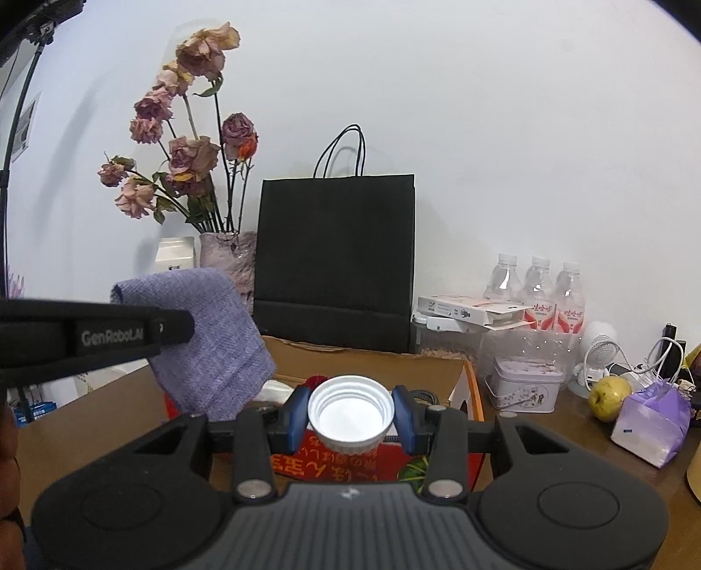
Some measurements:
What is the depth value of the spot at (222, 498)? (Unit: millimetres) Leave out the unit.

52

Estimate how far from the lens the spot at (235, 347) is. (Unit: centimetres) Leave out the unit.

21.2

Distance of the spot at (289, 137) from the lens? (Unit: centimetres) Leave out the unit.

56.3

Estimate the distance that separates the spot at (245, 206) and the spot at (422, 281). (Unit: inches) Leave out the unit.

15.0

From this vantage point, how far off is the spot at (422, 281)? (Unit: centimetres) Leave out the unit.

56.1

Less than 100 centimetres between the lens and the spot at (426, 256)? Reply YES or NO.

YES

